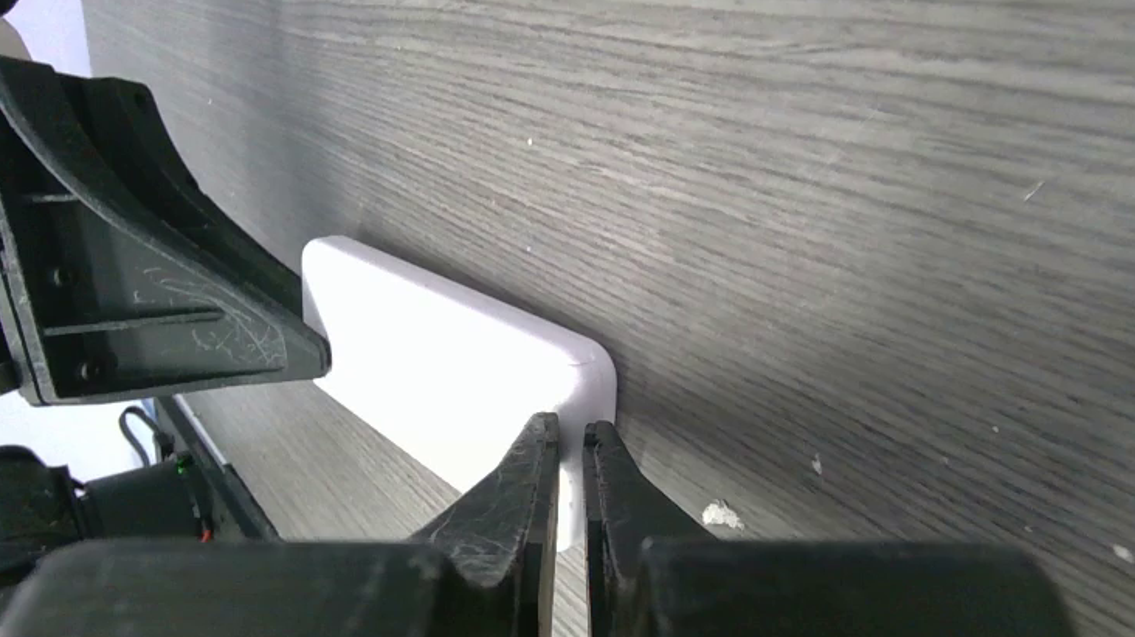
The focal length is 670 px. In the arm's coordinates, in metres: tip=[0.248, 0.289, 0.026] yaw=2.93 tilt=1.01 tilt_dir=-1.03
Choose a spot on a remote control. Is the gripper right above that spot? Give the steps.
Remote control: at (436, 358)
Spot straight below the gripper: (616, 420)
Error right in the image ≈ -0.051 m
Error up in the image ≈ 0.008 m
Image right, in the arm's axes = (cos(yaw), sin(yaw)) = (cos(2.93), sin(2.93)) = (-0.978, 0.210)
Image up, in the arm's axes = (-sin(yaw), cos(yaw)) = (-0.210, -0.978)
Move = error right × image right + error up × image up = -0.051 × (-0.978, 0.210) + 0.008 × (-0.210, -0.978) = (0.048, -0.019) m
Target = tip + move = (0.248, 0.289) + (0.048, -0.019) = (0.296, 0.270) m
Length of the move = √(0.048² + (-0.019)²) = 0.052 m
Lined up (within 0.02 m)? 0.052 ≥ 0.02, so no
